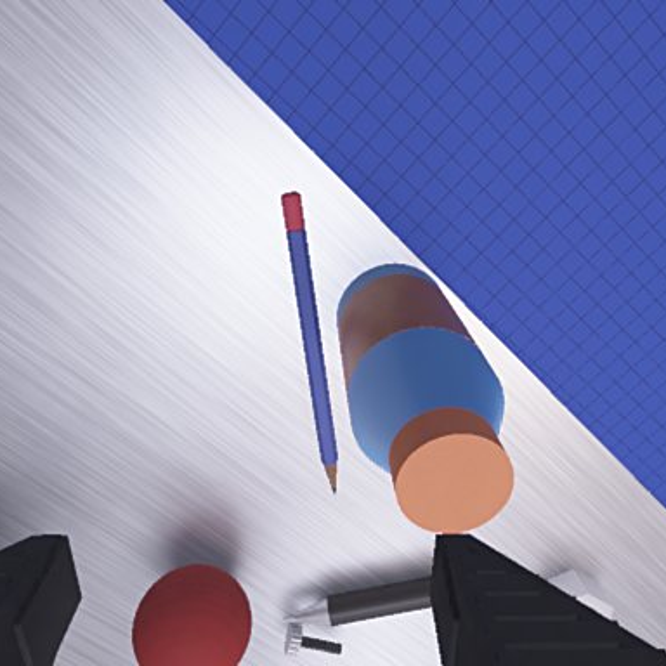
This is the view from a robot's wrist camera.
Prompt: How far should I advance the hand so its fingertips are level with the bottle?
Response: 2.3 in

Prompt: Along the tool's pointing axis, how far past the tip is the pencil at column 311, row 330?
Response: 5.7 in

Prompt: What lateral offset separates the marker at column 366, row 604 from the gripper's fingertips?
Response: 1.1 in right

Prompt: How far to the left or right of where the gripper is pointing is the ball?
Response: 1.9 in left

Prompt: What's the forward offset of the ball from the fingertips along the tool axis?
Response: 4.0 in

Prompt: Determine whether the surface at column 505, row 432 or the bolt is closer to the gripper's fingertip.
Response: the surface at column 505, row 432

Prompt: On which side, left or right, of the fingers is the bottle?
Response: right

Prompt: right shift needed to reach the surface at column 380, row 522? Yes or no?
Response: yes

